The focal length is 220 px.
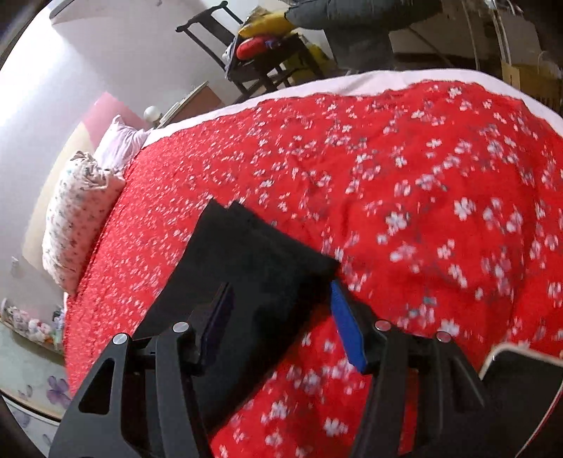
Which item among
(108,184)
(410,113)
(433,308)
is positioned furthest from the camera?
(108,184)

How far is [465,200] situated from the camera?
0.099 m

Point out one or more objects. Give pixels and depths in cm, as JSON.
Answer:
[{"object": "bedspread", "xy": [422, 197], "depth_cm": 11.8}, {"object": "pants", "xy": [246, 267], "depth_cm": 15.4}, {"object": "dark chair", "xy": [259, 59], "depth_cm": 95.2}]

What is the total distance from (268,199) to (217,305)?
0.126 meters

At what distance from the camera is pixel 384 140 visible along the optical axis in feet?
0.513

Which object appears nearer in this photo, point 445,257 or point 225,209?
point 445,257

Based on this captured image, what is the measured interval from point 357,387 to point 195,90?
1.737 meters

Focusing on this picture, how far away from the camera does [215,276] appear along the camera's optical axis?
6.49 inches

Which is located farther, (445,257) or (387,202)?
(387,202)

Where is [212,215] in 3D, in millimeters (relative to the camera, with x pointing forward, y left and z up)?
(196, 65, 13)

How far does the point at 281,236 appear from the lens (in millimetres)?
158

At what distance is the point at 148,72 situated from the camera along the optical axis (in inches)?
44.89

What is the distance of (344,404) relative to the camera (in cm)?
8.6

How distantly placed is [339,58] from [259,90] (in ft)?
3.093

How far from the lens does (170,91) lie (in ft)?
4.361

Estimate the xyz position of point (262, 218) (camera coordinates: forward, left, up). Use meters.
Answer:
(0.189, 0.017, 0.009)

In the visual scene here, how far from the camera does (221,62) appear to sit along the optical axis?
113.9 cm

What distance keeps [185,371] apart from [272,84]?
139.9 centimetres
